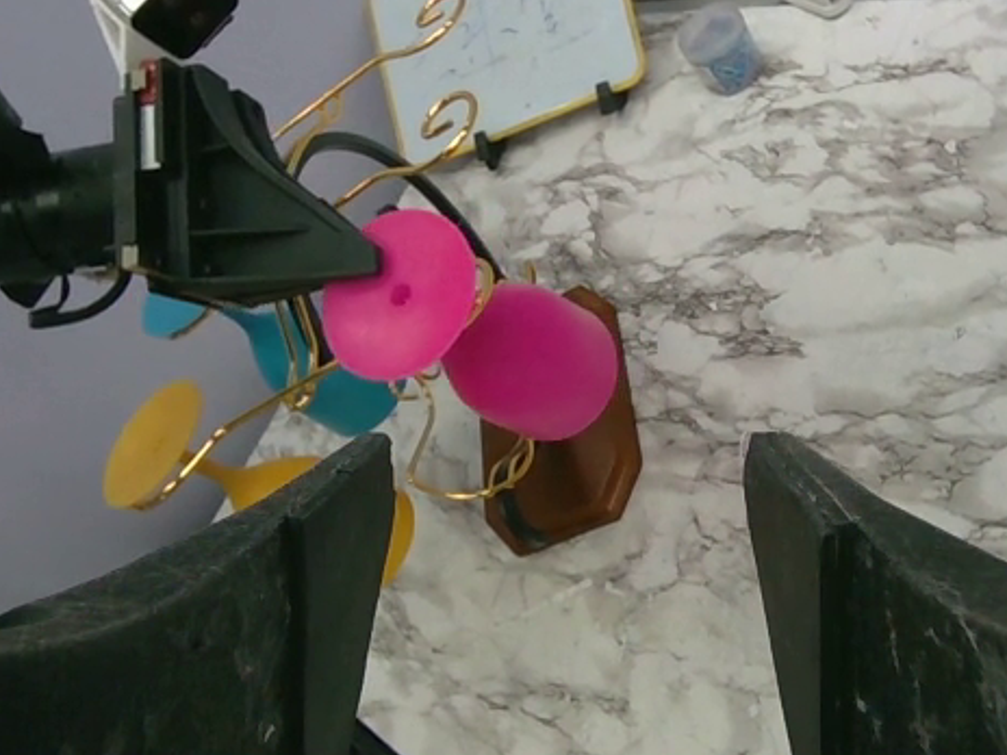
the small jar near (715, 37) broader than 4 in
no
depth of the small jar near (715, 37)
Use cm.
about 73.0 cm
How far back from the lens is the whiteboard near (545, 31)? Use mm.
about 832 mm
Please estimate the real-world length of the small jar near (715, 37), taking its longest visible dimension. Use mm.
about 77 mm
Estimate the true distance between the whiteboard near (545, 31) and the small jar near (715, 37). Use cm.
about 18.9 cm
